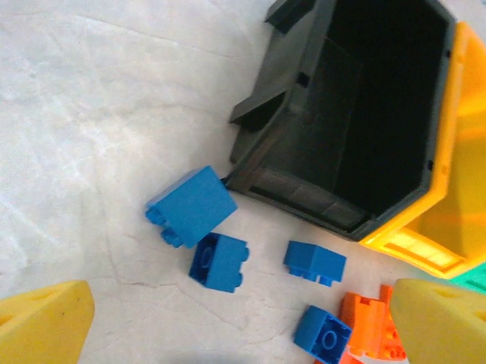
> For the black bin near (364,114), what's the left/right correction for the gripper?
Looks like 11 centimeters right.
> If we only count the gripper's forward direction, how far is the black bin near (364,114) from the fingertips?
It's 19 centimeters.
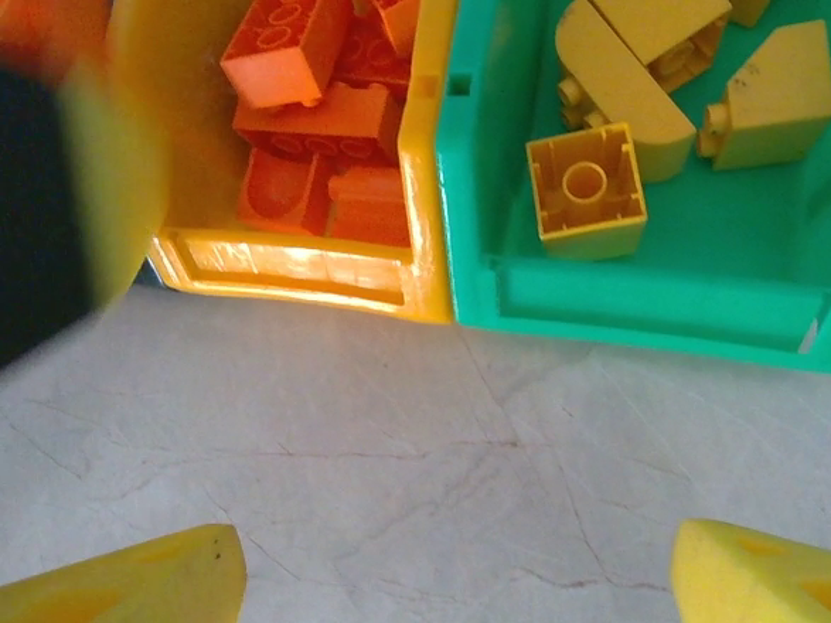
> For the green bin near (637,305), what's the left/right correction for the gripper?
Looks like 5 centimeters right.
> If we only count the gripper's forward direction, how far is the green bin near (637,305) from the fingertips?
It's 9 centimeters.
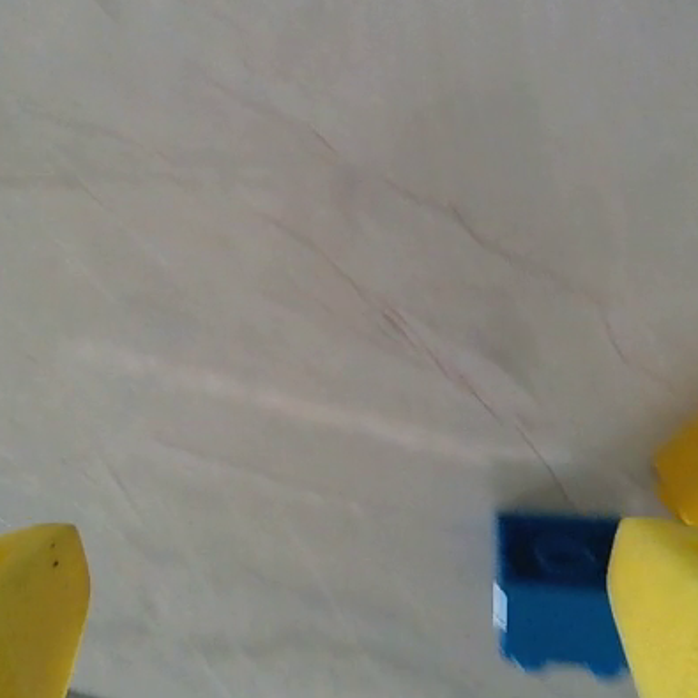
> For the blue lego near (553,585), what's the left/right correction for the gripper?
Looks like 5 centimeters right.
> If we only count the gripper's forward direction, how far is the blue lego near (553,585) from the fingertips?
It's 4 centimeters.
